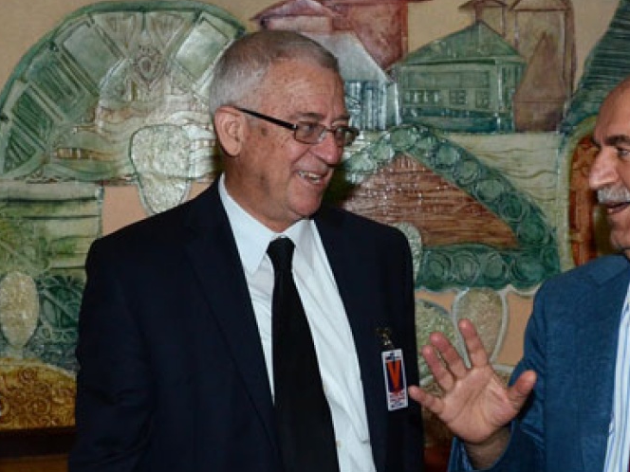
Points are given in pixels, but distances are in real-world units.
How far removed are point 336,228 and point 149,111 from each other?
1.62 metres

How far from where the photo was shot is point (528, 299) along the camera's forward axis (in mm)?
4568

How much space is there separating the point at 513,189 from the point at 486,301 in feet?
1.63

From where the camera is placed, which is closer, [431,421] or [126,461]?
[126,461]

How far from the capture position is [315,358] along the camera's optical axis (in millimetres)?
2515

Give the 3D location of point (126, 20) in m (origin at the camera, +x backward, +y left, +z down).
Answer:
(-4.11, 0.75, -0.86)

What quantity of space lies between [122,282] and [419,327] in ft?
7.36

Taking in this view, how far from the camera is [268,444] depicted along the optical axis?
242 cm

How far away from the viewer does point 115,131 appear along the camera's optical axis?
13.6 ft

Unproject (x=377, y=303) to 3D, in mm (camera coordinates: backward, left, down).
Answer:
(-2704, -159, 175)

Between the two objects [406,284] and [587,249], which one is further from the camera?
[587,249]

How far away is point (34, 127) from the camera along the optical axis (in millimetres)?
4054

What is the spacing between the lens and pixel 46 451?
4.20 meters

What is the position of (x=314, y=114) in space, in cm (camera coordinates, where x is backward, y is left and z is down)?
(-259, 0, -30)

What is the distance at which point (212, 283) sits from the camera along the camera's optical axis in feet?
8.20

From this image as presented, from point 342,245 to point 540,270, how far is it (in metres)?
2.00

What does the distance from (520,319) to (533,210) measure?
0.48 meters

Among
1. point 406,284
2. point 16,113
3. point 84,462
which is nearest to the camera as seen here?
point 84,462

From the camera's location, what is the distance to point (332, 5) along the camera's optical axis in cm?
429

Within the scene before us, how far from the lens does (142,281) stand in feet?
8.12

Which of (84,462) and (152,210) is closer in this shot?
(84,462)

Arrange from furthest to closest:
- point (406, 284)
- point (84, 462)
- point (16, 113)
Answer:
1. point (16, 113)
2. point (406, 284)
3. point (84, 462)

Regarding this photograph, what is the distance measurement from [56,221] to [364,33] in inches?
58.3
